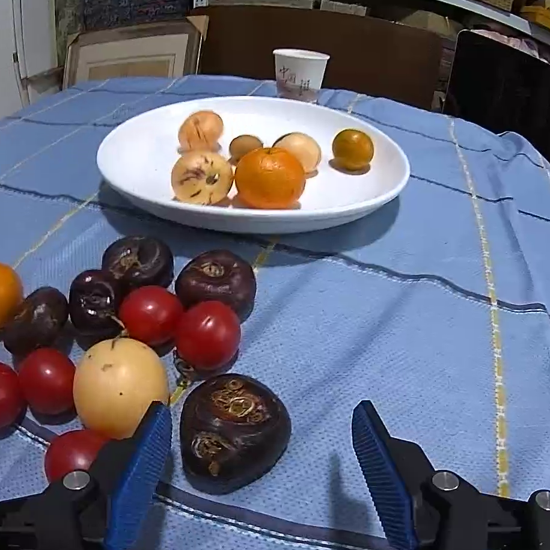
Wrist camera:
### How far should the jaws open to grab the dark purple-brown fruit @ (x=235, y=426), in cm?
Roughly 4.3 cm

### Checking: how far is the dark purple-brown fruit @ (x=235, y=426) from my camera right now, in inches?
Roughly 5.1 in

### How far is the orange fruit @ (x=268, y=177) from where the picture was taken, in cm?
Roughly 22.1 cm

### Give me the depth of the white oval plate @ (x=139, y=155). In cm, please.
Roughly 28.8 cm

